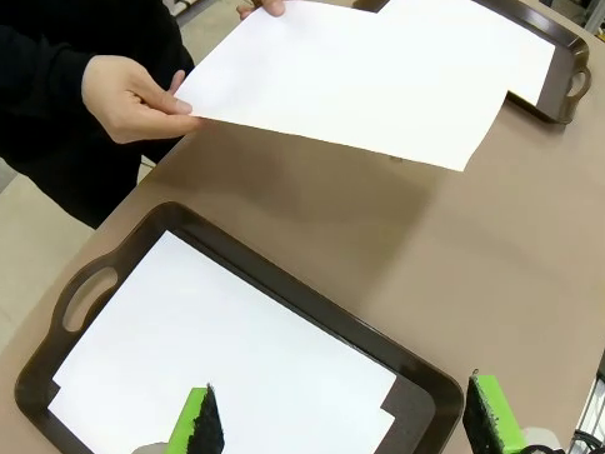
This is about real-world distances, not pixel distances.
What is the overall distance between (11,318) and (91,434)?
46.59 inches

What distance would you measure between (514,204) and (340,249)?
9.72 inches

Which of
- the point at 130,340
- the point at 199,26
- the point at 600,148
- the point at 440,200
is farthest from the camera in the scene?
the point at 199,26

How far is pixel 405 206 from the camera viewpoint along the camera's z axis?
0.537 metres

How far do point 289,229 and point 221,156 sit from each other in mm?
130

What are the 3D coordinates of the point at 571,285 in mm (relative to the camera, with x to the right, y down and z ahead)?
(344, 72, 504)

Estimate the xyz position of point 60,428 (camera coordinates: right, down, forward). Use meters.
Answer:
(-0.252, 0.204, 0.387)

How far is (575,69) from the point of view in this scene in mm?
680

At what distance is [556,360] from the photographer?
1.507 ft

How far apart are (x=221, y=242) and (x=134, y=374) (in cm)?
16.8

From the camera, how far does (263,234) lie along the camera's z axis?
1.670 feet

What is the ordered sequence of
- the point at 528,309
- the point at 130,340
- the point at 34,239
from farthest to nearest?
the point at 34,239, the point at 528,309, the point at 130,340

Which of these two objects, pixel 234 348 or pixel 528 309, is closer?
pixel 234 348

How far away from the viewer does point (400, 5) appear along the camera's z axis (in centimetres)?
71.4

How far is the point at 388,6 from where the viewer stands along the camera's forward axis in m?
0.708

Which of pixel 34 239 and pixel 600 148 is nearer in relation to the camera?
pixel 600 148

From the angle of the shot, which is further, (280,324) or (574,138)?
(574,138)

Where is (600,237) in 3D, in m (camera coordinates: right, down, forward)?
(0.419, 0.009, 0.540)

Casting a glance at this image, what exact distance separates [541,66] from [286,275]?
1.914 feet

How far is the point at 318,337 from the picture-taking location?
45.5cm

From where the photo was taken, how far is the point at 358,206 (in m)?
0.533

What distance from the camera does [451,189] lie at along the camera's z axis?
553 millimetres

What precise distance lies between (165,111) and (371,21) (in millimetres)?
236
